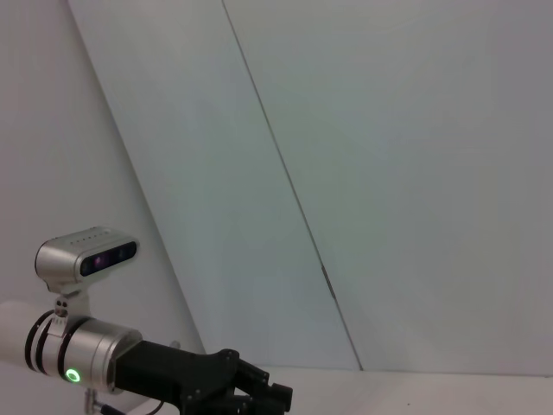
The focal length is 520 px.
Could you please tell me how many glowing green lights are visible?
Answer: One green light.
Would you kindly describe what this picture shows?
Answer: A silver and black robot arm with a camera-like device mounted on it and a black gripper reaches in from the lower left, in front of plain pale walls.
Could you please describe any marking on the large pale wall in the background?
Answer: A thin dark line runs diagonally down the otherwise plain wall.
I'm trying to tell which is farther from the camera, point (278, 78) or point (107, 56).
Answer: point (107, 56)
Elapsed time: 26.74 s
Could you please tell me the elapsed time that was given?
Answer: 26.74 s
